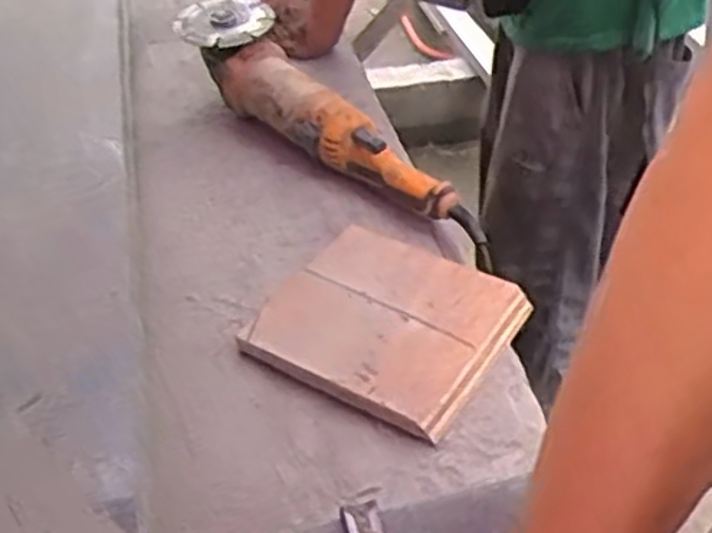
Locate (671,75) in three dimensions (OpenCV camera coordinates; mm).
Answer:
(377, -229, 1056)

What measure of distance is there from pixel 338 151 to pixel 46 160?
0.265 meters

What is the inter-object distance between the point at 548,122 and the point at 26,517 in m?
0.767

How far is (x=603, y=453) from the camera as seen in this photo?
0.287 metres

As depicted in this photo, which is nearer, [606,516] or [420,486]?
[606,516]

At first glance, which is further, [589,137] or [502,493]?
[589,137]

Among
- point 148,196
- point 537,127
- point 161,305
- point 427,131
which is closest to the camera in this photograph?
point 161,305

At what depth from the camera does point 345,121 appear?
2.909 ft

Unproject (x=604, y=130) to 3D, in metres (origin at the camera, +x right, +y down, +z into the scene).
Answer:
(0.303, -0.167, 1.081)

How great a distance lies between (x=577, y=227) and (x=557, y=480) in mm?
919

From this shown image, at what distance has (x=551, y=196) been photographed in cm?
114.7

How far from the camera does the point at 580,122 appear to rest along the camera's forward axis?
1070 mm

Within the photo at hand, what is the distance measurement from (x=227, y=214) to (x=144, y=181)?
92 mm

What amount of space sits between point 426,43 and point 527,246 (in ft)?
4.988

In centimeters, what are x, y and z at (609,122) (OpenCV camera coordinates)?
(30.7, -17.5, 107.7)

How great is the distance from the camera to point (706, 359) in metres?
0.270

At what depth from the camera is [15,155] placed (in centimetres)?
81.5

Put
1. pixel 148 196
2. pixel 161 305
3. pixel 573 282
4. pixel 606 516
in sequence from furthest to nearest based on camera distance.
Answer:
1. pixel 573 282
2. pixel 148 196
3. pixel 161 305
4. pixel 606 516

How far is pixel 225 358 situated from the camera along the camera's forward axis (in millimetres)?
711

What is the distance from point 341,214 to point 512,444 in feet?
1.020

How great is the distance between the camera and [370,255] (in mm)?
783

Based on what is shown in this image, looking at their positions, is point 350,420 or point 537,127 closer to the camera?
point 350,420

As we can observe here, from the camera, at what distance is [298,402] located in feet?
2.203
